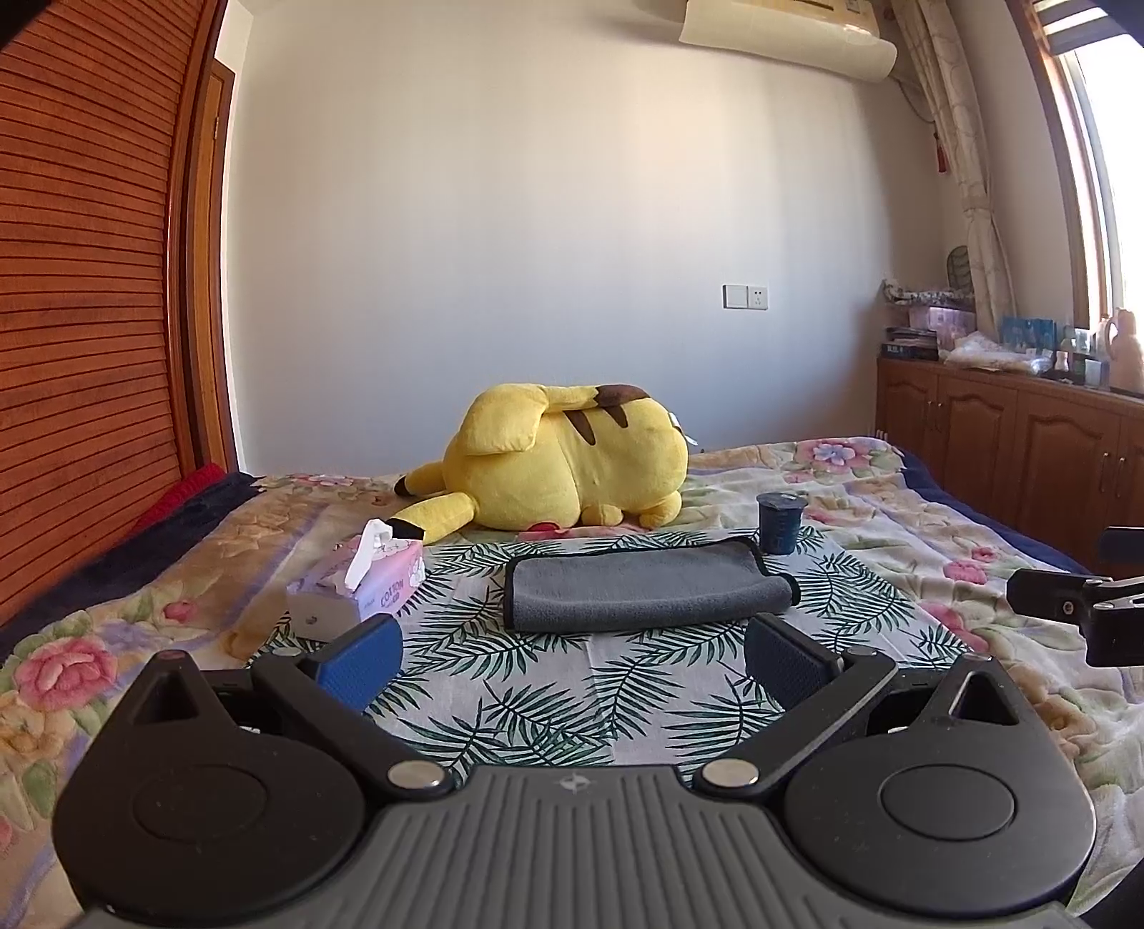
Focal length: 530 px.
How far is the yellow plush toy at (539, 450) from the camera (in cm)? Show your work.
Actual size ≈ 21.5 cm
Endpoints: (535, 385), (544, 522)
Size in pixels = √((544 - 535)² + (522 - 385)²) = 137 px
Depth = focal length · actual size / size in pixels = 530 · 21.5 / 137 = 83.2 cm
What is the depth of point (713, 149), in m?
1.595
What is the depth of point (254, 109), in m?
1.382
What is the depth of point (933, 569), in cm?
61.4
